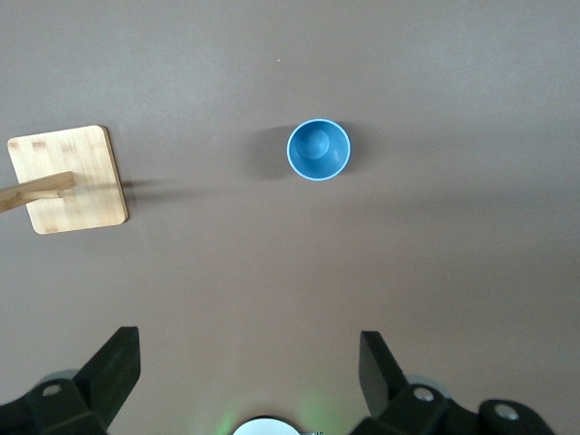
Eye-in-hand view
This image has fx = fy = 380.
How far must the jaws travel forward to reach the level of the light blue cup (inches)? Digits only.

16.5

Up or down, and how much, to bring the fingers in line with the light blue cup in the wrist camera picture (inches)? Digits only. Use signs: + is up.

5.0

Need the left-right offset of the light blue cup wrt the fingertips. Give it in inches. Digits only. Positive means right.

3.1

